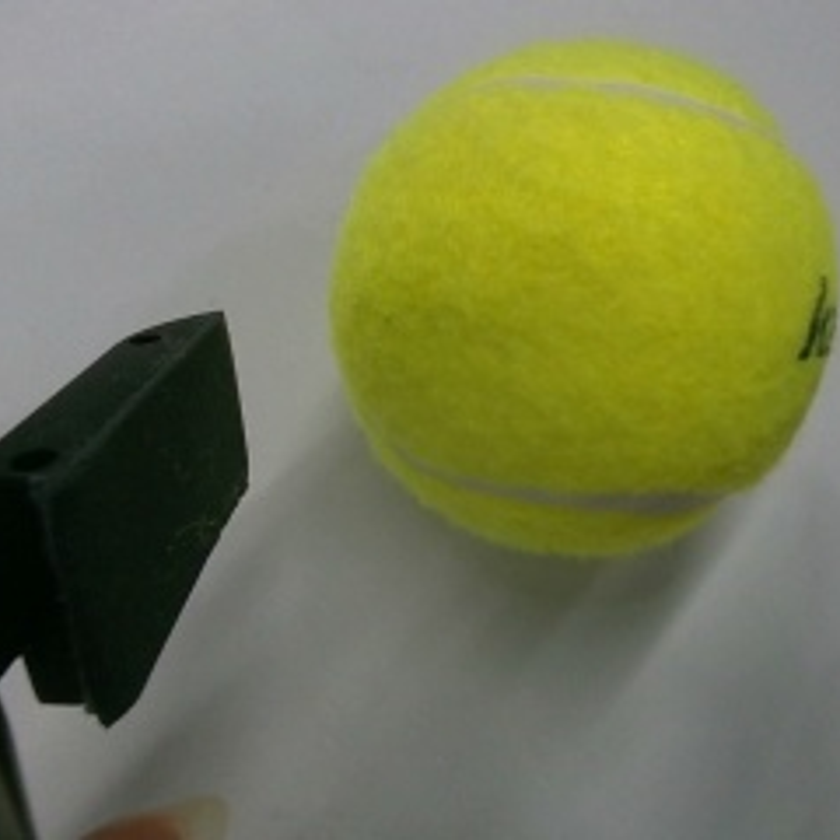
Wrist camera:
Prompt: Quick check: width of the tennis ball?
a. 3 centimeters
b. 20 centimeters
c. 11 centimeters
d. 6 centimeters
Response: d

